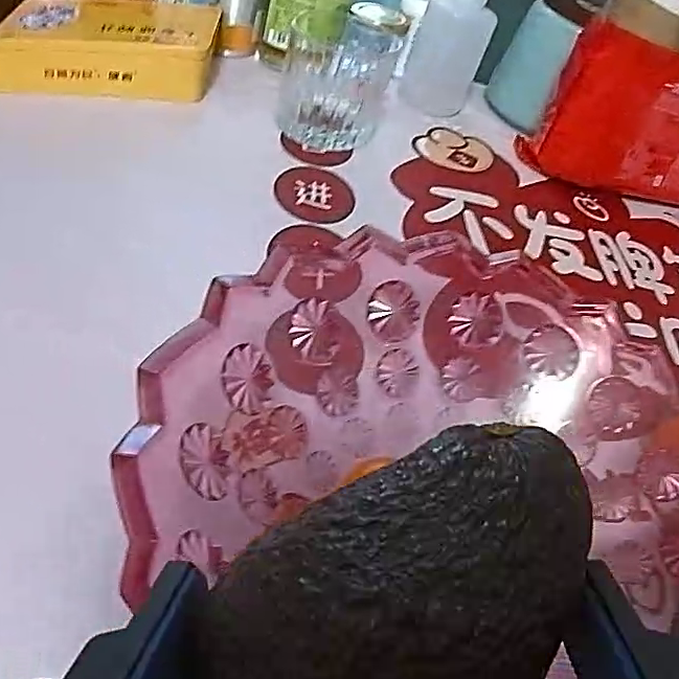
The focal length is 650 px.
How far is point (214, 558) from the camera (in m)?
0.218
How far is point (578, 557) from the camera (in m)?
0.100
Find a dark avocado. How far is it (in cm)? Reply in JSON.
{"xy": [397, 620], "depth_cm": 8.6}
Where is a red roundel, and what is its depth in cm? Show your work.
Location: (315, 194)
Edge pixels: (273, 191), (355, 199)
Apparent span = √((355 - 273)² + (199 - 191)²) = 82 px
Real span ≈ 5.6 cm
Depth = focal length · real span / apparent span = 650 · 5.6 / 82 = 44.4 cm
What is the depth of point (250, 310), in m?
0.265
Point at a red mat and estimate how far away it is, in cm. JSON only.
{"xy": [590, 265], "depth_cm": 46.8}
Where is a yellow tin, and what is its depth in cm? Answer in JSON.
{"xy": [106, 50], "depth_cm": 40.5}
